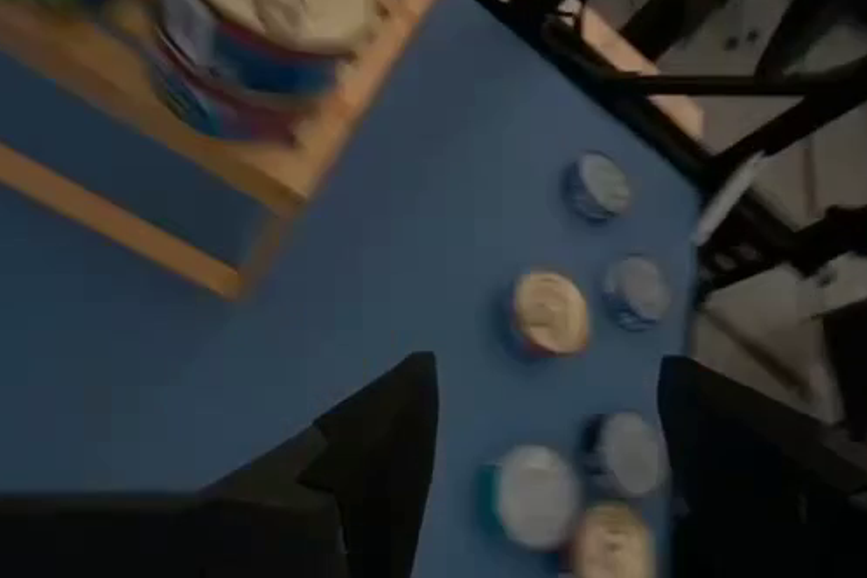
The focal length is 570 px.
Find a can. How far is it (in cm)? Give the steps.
Location: (264, 25)
Edge pixels: (164, 31), (368, 31)
Span in pixels = 368 - 164 = 204 px
Real span: about 8.2 cm
Distance from the camera = focal length * real span / span in pixels = 570 * 8.2 / 204 = 22.9 cm
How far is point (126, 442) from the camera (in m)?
0.35
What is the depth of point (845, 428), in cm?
240.8
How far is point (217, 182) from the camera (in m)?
0.44
